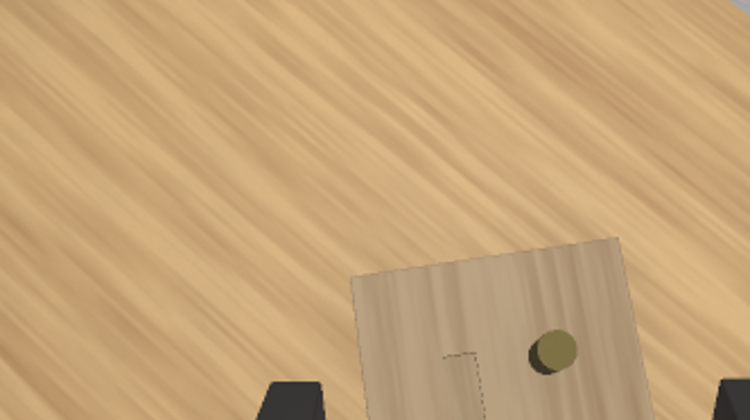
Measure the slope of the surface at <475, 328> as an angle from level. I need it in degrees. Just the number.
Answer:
0
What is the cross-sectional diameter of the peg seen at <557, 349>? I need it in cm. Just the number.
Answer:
1.2
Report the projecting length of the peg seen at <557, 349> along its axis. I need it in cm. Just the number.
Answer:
2.9
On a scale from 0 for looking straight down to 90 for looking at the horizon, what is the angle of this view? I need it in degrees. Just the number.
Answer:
15
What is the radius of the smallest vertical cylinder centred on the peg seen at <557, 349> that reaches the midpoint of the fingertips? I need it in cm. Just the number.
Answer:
3.0
